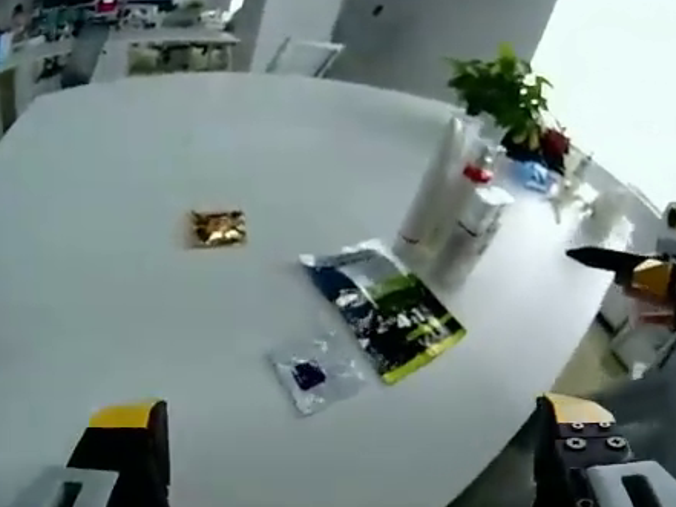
<question>I want to know how far the gold wrapper near (x=221, y=228) is from the camera.
[A] 18.4 cm [B] 64.1 cm [C] 9.9 cm [D] 34.3 cm</question>
<answer>D</answer>
<question>Give me the direct distance from the spot at pixel (x=439, y=58) to the spot at pixel (x=488, y=265).
[A] 383.2 cm [B] 258.7 cm</question>
<answer>B</answer>
<question>Estimate the true distance between the worktop near (x=95, y=270) and the gold wrapper near (x=221, y=228).
[A] 9.0 cm [B] 5.5 cm [C] 14.8 cm [D] 3.4 cm</question>
<answer>C</answer>
